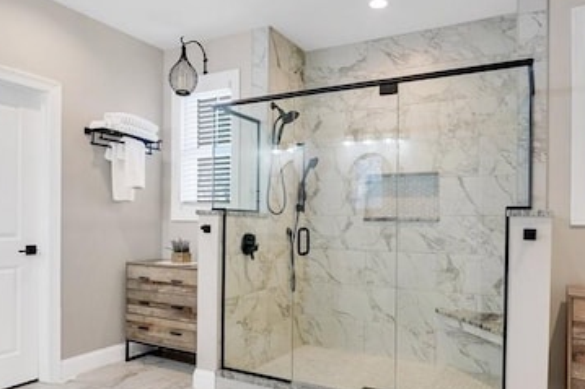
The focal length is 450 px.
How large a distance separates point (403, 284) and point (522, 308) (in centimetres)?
128

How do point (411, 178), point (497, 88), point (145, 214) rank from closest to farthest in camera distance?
point (497, 88), point (411, 178), point (145, 214)

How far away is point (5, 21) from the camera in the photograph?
3.18m

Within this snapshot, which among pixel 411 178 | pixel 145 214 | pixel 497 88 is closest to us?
pixel 497 88

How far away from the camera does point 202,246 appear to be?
3.22 metres

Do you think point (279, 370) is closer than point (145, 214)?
Yes

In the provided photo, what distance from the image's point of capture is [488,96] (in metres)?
3.02

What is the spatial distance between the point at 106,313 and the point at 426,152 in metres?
2.86

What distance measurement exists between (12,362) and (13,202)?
3.71ft

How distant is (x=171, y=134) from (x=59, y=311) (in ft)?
5.78

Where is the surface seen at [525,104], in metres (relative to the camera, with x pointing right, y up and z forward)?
(1.45, 0.55, 2.74)

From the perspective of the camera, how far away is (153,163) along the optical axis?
13.6ft

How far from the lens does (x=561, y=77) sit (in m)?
2.66

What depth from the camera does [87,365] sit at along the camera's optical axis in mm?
3484

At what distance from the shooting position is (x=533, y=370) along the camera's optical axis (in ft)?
6.83

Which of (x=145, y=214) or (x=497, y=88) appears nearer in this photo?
(x=497, y=88)

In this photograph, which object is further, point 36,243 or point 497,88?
point 36,243

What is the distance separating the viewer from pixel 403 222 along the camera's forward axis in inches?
133

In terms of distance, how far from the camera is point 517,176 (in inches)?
114

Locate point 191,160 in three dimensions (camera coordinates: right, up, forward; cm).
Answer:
(-90, 29, 412)

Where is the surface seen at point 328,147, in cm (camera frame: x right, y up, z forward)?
(30, 37, 362)

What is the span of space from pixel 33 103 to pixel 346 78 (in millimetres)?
2529

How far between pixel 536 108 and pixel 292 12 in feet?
6.33
